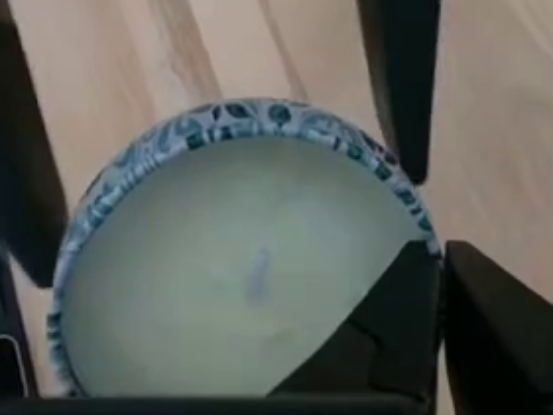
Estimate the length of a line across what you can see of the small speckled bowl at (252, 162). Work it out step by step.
Physical span ≈ 6.1 cm
Opposite edges: (62, 378), (365, 134)
Span in pixels = sqrt((365 - 62)^2 + (378 - 134)^2) = 389 px
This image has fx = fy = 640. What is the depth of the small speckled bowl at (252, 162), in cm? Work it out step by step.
Depth = focal length * physical span / span in pixels = 640 * 6.1 / 389 = 10.0 cm
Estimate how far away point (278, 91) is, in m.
0.357
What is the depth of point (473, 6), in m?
0.323
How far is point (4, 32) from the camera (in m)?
0.126
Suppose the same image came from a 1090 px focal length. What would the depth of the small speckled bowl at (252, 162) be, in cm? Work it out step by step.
Depth = focal length * physical span / span in pixels = 1090 * 6.1 / 389 = 17.1 cm
